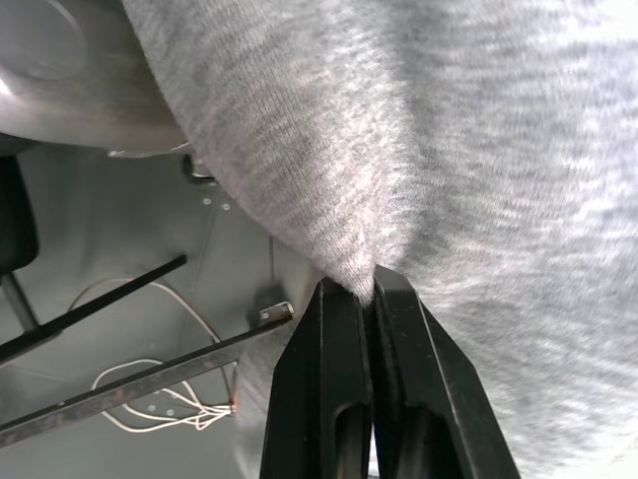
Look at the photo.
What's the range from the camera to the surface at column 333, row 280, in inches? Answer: Looks like 3.0 inches.
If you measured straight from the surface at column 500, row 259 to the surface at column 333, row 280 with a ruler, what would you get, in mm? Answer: Looks like 44 millimetres.
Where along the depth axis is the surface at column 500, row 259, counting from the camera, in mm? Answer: Close to 95 millimetres.
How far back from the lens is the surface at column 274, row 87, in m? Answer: It's roughly 0.073 metres from the lens.
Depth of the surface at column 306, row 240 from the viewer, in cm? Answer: Its depth is about 7.5 centimetres.
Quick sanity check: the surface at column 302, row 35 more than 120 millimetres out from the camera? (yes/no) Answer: no
